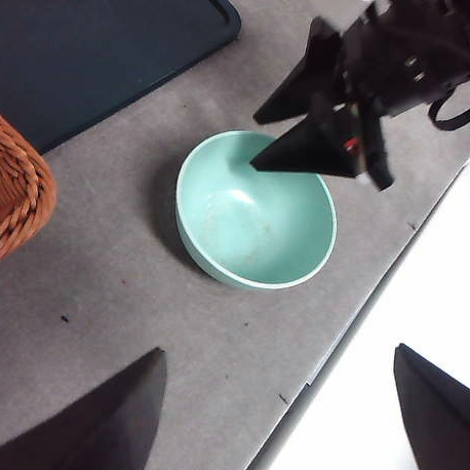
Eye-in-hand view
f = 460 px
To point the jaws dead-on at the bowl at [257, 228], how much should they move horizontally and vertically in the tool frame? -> 0.8 in to the left, 1.8 in down
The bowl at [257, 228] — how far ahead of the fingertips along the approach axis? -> 9.7 in
